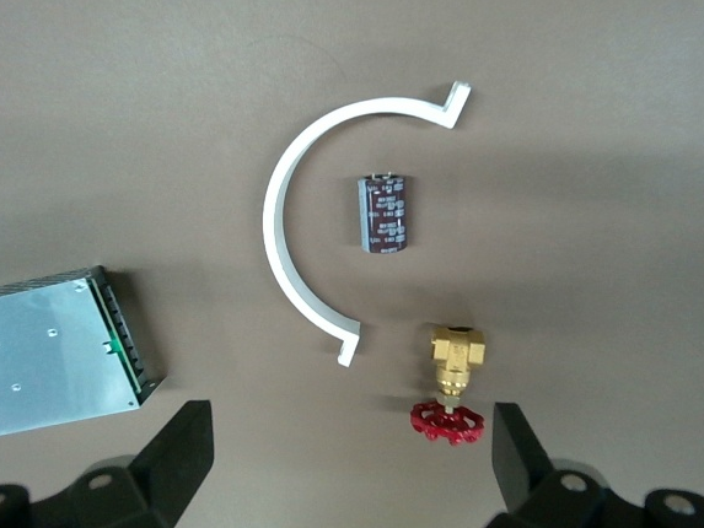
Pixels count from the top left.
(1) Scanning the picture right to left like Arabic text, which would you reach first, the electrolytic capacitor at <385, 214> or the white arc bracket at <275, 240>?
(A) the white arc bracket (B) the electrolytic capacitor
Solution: (B) the electrolytic capacitor
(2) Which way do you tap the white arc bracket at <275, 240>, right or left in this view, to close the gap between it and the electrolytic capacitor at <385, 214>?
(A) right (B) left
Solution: (A) right
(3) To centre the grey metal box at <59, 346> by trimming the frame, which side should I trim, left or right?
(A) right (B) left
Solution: (A) right
